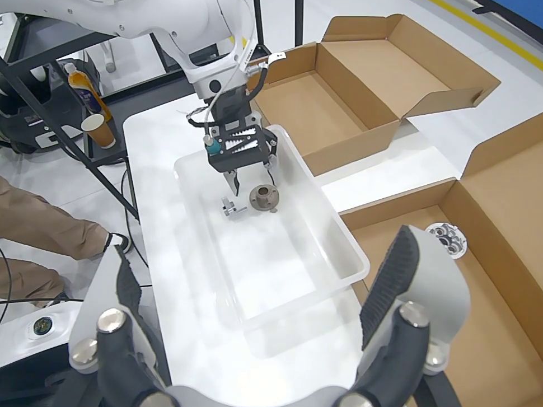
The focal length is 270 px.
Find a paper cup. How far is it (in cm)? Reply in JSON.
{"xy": [94, 126], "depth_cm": 81.6}
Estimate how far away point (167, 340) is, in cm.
39.1
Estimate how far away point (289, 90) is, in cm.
64.5
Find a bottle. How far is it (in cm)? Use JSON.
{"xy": [79, 81], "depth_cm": 87.0}
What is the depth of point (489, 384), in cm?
33.0
